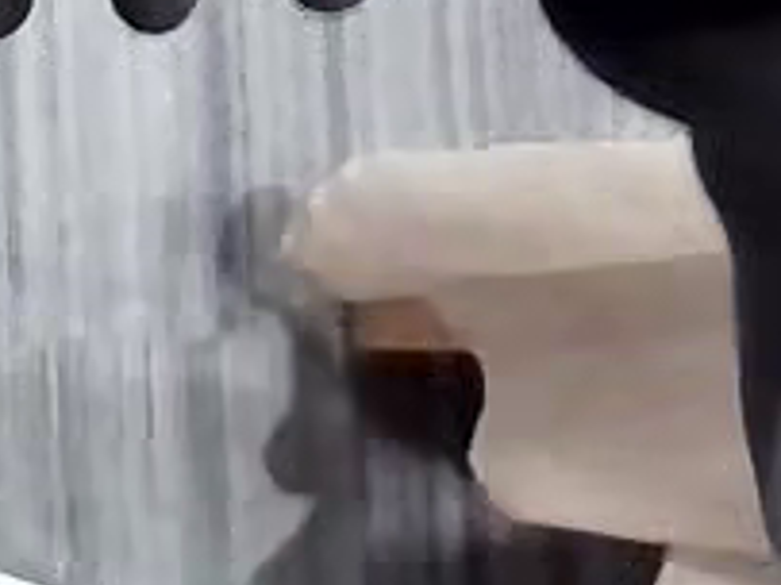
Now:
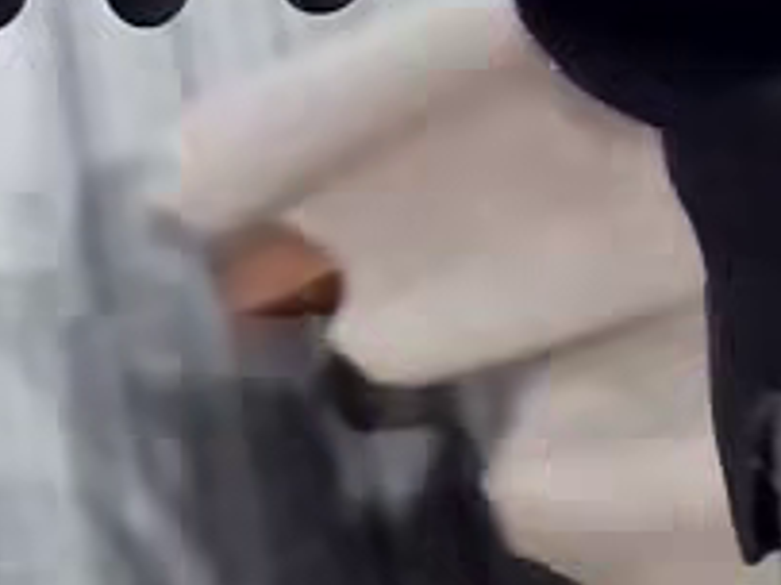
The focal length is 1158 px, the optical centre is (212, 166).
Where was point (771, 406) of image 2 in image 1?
on the gripper
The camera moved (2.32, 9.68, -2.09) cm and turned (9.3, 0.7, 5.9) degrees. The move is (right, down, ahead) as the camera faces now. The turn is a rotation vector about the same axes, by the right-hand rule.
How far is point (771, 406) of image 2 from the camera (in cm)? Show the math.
In image 1: it moves with the camera, so can't triangulate
Depth: about 8.3 cm
